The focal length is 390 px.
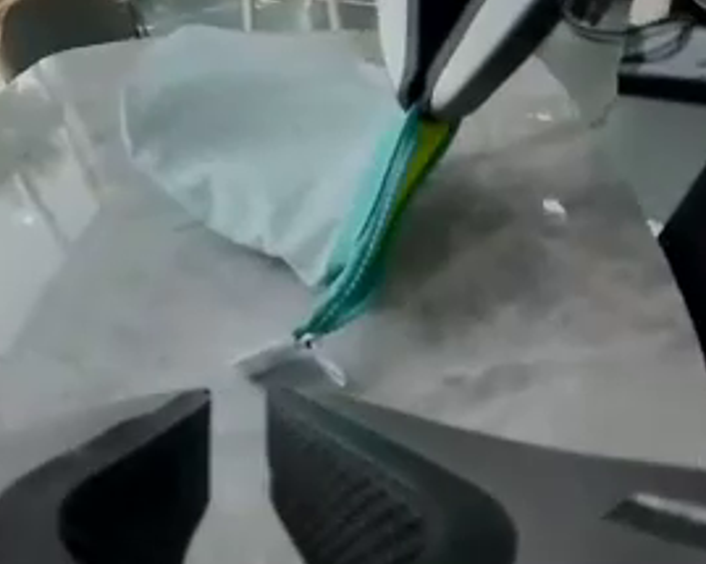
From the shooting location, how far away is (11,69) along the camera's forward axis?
2.286 ft

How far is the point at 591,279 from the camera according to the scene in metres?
0.211

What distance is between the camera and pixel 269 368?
0.175m

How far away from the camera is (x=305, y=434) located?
0.095m

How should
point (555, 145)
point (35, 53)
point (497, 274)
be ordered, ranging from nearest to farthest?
1. point (497, 274)
2. point (555, 145)
3. point (35, 53)

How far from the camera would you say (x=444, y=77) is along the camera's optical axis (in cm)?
15.6

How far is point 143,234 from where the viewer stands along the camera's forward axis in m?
0.212

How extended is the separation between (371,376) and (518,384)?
64 millimetres

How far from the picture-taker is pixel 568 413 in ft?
0.564

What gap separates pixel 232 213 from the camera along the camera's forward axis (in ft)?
0.692

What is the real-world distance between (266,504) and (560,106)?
34.4cm

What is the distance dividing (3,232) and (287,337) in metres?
0.216

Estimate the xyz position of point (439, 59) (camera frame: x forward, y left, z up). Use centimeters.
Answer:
(15.6, -4.2, 9.3)

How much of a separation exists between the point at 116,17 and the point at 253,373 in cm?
116.7

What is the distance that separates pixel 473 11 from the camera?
0.476 ft

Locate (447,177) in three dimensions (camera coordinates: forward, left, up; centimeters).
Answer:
(25.1, -6.2, 6.5)

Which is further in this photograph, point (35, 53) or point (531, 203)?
point (35, 53)

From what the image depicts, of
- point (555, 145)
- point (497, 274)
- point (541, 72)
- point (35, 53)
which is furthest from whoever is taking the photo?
point (35, 53)

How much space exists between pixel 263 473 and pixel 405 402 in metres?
0.064

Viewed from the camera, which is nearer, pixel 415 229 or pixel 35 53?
pixel 415 229

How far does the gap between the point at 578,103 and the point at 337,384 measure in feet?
1.013

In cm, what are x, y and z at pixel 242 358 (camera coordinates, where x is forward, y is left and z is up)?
(17.6, 4.8, -3.6)
